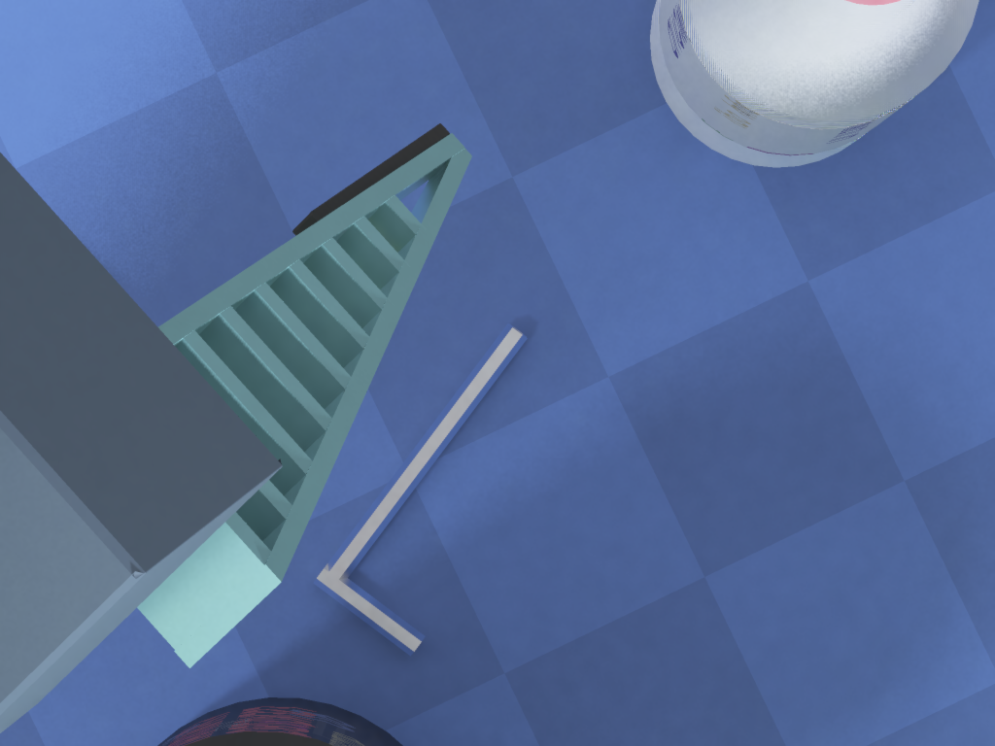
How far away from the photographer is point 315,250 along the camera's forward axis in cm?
60.3

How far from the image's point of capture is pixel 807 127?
0.879 metres

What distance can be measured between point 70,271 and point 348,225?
0.091 metres

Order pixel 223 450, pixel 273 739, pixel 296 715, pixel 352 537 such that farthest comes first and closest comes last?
pixel 352 537, pixel 296 715, pixel 273 739, pixel 223 450

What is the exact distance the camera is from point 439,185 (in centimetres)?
63.6

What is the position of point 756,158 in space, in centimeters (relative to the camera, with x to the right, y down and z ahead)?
(6.0, -4.9, 97.6)

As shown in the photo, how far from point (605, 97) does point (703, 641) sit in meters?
0.129

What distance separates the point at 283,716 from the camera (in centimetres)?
91.3

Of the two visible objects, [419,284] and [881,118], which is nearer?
[881,118]

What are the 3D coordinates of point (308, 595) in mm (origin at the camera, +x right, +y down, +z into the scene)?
(-44, 52, 990)

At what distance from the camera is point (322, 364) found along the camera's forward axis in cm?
58.5

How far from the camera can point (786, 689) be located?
99.2cm

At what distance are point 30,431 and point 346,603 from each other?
1.592 feet

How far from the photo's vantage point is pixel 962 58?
3.266ft

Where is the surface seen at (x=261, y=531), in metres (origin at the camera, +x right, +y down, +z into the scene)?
(-0.031, 0.021, 0.558)

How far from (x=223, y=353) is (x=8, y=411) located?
0.253 feet

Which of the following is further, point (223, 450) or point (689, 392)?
point (689, 392)

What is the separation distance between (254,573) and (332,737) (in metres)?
0.337

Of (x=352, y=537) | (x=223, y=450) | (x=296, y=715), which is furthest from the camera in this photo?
(x=352, y=537)

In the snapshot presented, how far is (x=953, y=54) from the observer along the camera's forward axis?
0.856 m

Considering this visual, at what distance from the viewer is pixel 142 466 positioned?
1.684 feet

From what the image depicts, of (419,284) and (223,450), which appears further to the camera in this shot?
(419,284)

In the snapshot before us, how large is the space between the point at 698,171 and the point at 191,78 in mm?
121
